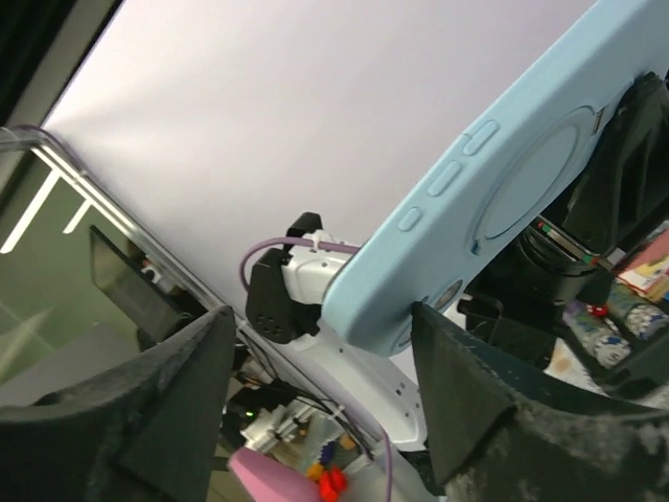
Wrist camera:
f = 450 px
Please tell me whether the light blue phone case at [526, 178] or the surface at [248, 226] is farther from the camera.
surface at [248, 226]

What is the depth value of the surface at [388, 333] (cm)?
14.1

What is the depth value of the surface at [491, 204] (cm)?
13.4

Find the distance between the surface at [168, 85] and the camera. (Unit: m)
0.803

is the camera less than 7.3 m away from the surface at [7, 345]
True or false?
True

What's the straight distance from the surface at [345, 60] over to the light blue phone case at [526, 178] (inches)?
26.5

